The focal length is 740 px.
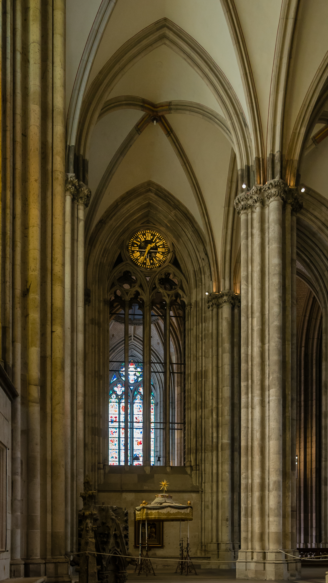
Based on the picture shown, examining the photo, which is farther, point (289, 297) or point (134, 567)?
point (134, 567)

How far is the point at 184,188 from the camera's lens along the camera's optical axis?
23094mm

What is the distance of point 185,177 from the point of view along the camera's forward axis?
2273 centimetres

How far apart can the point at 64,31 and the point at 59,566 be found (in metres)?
7.35

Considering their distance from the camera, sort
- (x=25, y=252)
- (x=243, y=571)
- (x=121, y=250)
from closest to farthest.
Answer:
(x=25, y=252)
(x=243, y=571)
(x=121, y=250)

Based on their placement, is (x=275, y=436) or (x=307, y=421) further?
(x=307, y=421)

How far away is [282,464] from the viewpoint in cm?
1504

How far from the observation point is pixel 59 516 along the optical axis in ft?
31.5

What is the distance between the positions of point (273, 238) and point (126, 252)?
8.87m

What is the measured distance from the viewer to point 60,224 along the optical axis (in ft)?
32.9

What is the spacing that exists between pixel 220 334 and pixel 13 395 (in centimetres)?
1488

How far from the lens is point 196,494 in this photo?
71.8 ft

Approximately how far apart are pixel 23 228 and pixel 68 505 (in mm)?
6094

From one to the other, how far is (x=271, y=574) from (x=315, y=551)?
5872mm

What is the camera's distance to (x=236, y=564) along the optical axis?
15.0m

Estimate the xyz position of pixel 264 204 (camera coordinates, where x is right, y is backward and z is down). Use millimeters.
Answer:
(2270, -16562, -1962)

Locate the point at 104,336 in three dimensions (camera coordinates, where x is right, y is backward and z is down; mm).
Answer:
(-1851, -22969, 1418)

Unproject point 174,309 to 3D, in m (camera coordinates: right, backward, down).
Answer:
(0.37, -24.73, 0.60)

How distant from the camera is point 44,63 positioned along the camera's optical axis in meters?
10.2

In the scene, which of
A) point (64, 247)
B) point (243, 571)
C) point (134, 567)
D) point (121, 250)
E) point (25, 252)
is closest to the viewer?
point (25, 252)

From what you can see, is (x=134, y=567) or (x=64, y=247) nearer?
(x=64, y=247)

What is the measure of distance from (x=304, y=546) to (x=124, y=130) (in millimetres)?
16271

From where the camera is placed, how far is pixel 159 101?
20.2m
